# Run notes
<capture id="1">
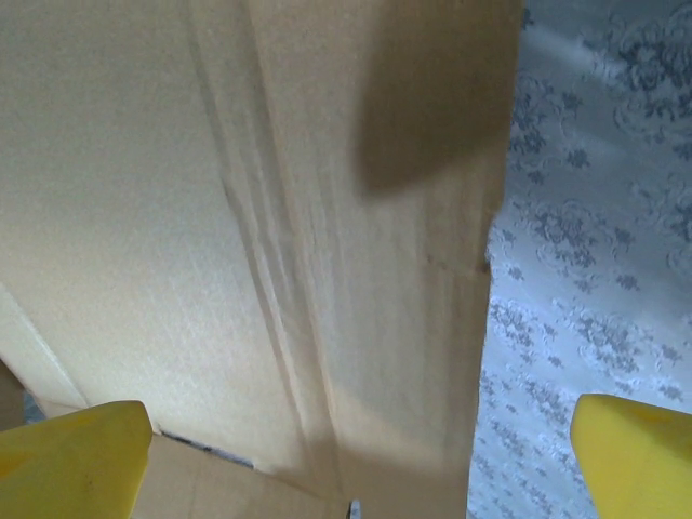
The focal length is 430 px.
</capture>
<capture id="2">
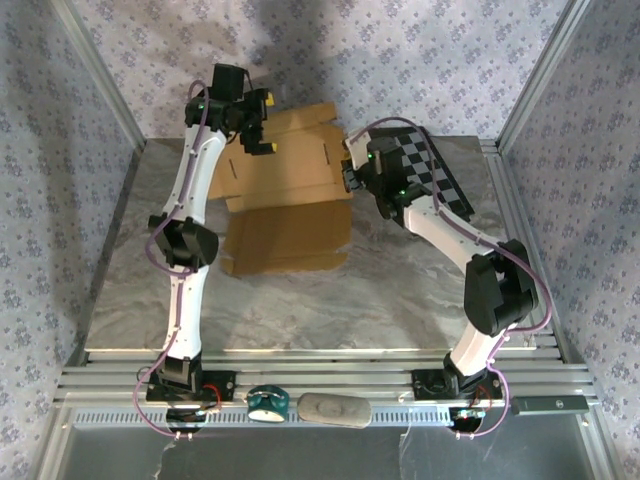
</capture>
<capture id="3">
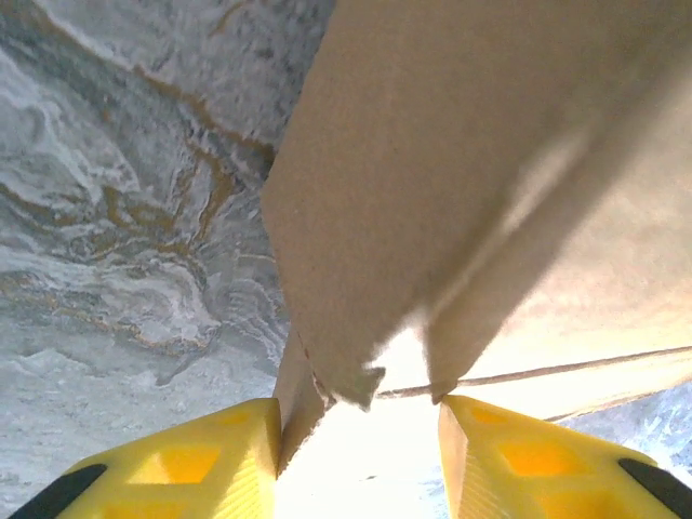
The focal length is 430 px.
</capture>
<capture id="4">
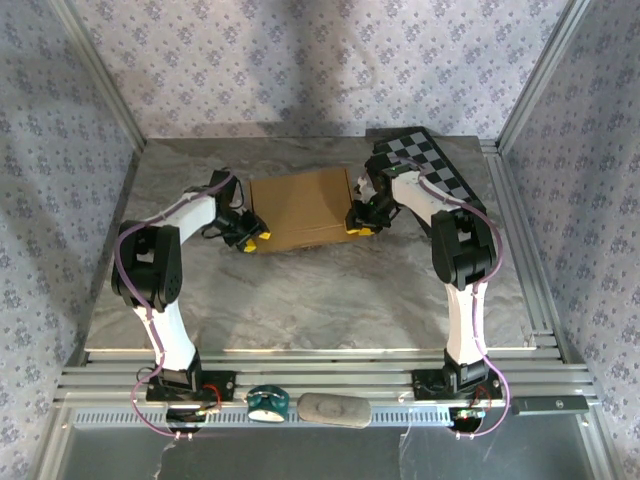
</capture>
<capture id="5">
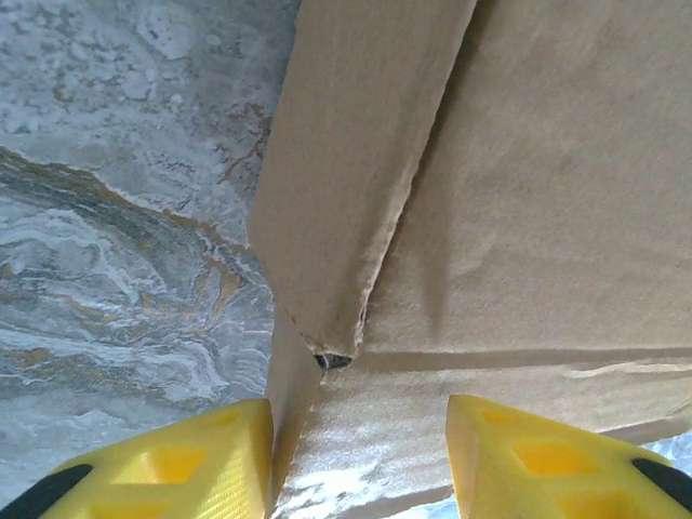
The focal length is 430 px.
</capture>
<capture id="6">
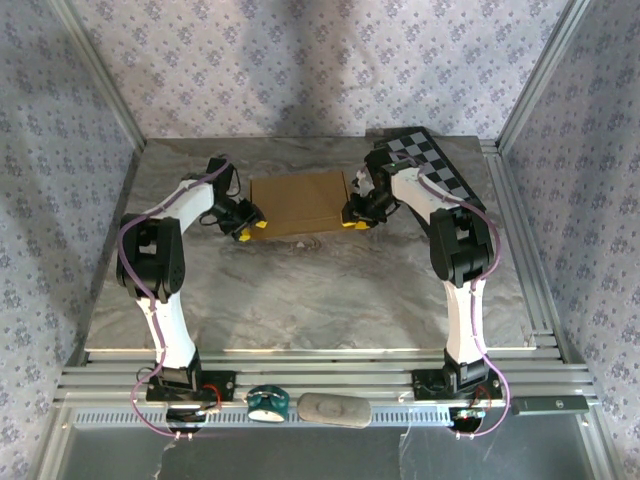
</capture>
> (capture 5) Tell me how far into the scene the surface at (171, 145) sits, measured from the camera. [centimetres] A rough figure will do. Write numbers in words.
nine centimetres
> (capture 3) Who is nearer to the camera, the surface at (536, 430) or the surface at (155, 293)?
the surface at (536, 430)
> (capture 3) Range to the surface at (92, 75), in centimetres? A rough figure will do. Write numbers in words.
seven centimetres
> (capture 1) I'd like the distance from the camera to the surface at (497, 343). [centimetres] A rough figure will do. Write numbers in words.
forty-one centimetres
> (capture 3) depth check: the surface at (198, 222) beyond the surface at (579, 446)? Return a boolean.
true
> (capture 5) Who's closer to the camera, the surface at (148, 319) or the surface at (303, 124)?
the surface at (303, 124)
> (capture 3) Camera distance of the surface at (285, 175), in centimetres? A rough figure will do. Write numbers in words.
nine centimetres
